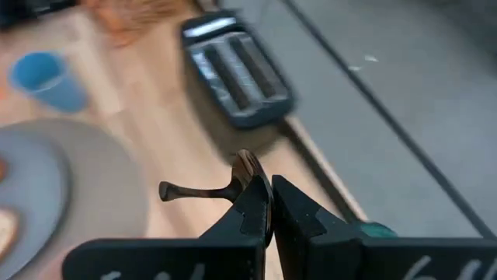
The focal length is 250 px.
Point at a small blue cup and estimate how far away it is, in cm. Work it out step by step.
Location: (42, 77)
Endpoints: (41, 101), (63, 60)
Size in pixels = sqrt((63 - 41)^2 + (101 - 60)^2) = 47 px
Physical size: about 7.6 cm
Depth = focal length * physical size / size in pixels = 250 * 7.6 / 47 = 40.4 cm
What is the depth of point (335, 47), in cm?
176.6
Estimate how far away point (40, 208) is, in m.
0.406
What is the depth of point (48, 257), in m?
0.387
